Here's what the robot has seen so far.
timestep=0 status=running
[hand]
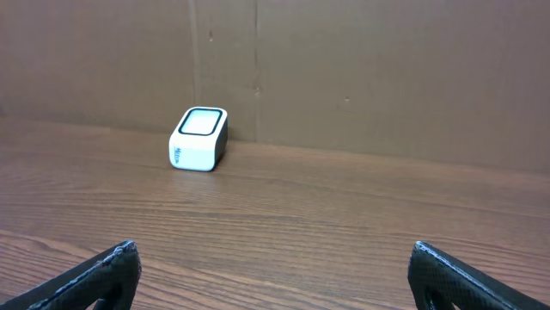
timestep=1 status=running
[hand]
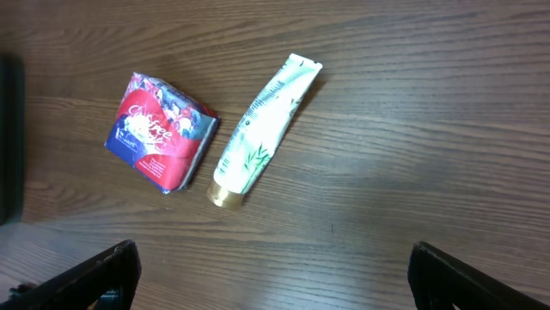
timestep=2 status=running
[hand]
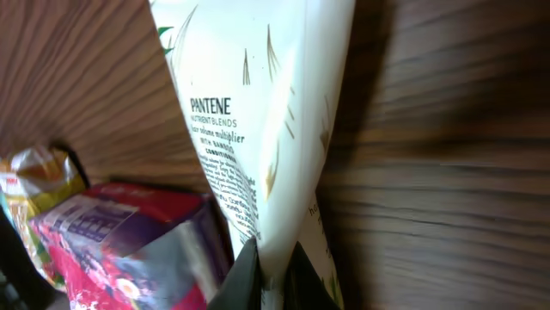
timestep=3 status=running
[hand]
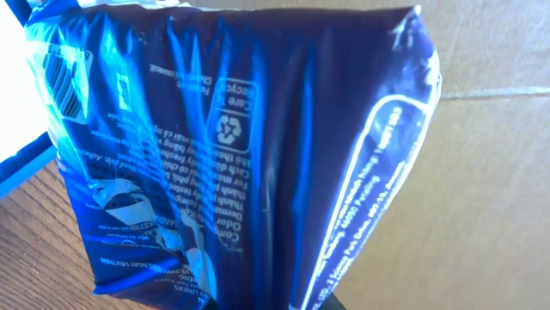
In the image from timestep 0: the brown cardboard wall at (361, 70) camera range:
0.55 metres
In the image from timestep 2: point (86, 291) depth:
0.15 metres
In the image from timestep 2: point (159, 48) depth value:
0.14 metres
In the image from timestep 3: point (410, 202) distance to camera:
0.30 metres
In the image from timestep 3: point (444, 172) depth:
0.27 metres
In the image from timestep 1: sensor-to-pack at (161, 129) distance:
0.36 metres
